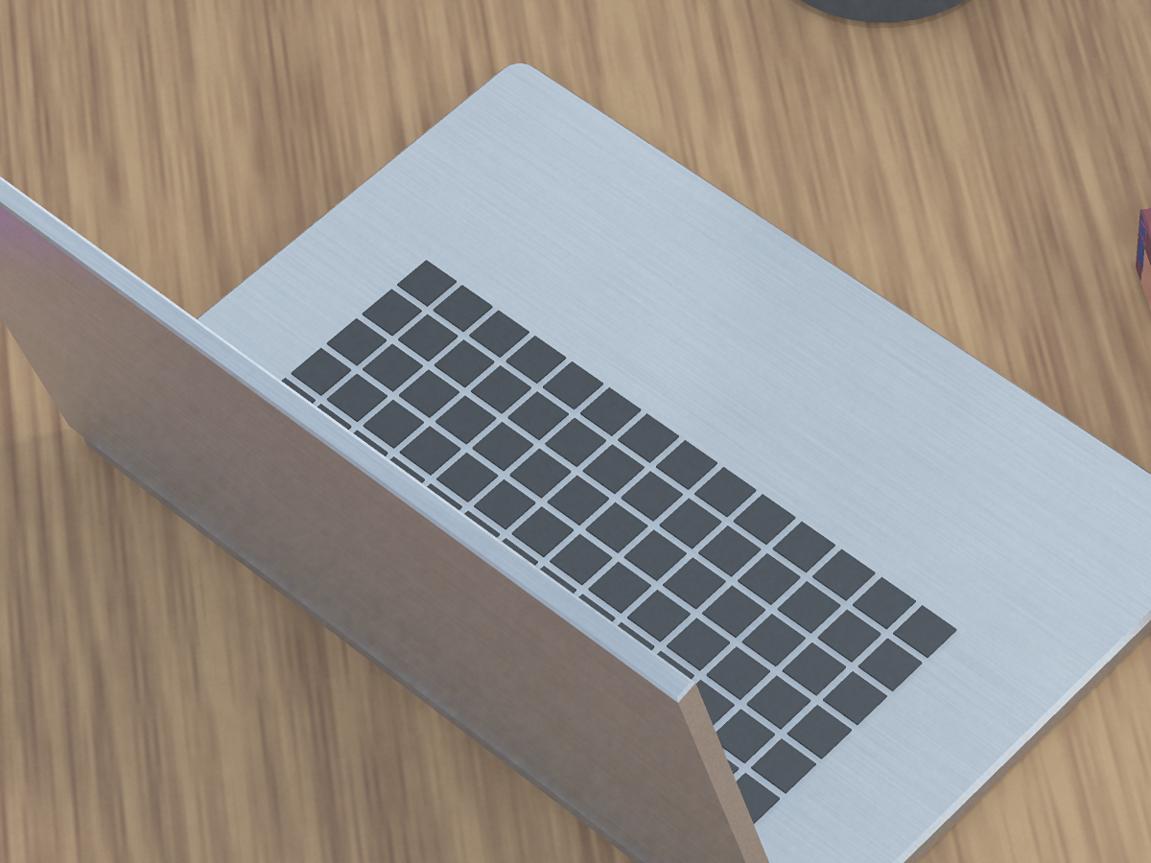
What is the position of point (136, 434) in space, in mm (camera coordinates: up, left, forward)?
(-1, 156, 1580)

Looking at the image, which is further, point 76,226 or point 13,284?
point 76,226

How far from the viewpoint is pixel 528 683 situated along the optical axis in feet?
4.71

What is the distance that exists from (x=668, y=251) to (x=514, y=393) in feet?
0.29

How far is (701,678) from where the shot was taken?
157.2cm

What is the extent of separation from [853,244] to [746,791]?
26.2cm

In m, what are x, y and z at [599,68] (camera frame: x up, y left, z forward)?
(0.145, -0.010, 1.770)

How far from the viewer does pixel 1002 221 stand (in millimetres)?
1711

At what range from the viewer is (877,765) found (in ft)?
5.07

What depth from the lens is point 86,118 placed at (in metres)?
1.77

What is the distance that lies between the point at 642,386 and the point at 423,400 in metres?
0.08

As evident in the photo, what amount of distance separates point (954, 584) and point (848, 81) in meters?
0.26

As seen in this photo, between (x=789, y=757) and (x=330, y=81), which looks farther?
(x=330, y=81)

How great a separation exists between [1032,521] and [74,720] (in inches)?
13.86

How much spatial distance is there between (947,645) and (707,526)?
10.0 cm

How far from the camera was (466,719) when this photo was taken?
1558 mm

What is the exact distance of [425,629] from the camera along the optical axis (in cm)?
148.7

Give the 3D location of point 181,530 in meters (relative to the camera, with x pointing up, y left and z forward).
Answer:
(-0.037, 0.145, 1.638)

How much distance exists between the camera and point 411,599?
1.47 meters

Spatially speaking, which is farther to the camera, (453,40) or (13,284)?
(453,40)

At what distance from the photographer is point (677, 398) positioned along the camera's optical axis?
165.0cm
